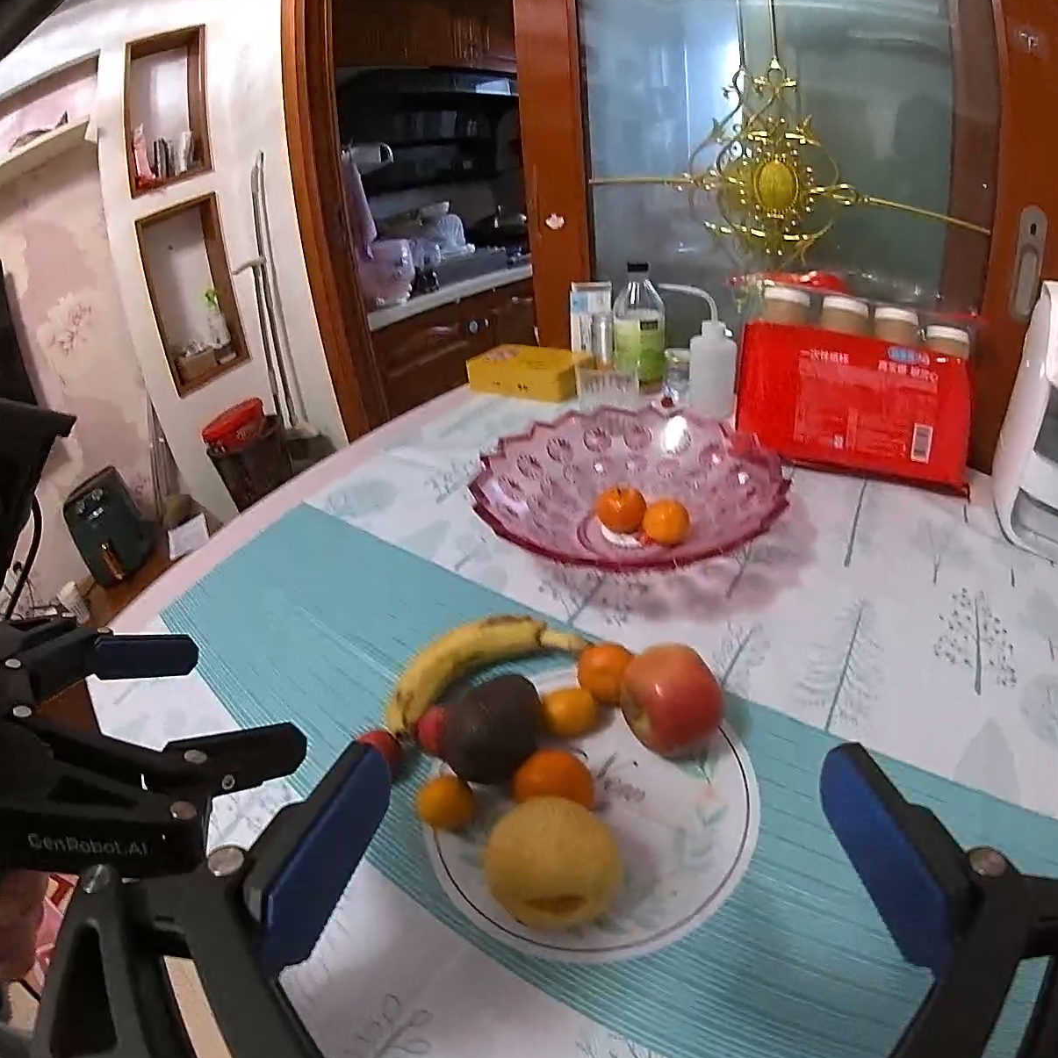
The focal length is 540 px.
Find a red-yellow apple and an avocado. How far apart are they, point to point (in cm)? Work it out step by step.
Red-yellow apple: pixel (669, 699), depth ≈ 29.5 cm
Avocado: pixel (493, 726), depth ≈ 28.9 cm
Offset across the image ≈ 9.9 cm
Depth offset = 29.5 - 28.9 = 0.6 cm
Total distance = sqrt(offset across the image^2 + depth offset^2) = sqrt(9.9^2 + 0.6^2) = 9.9 cm
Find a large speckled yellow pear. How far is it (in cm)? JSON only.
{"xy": [551, 857], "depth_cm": 21.4}
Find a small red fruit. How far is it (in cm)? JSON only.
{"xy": [429, 726], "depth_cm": 31.2}
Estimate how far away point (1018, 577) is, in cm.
43.5
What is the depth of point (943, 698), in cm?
34.2
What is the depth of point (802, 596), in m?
0.430
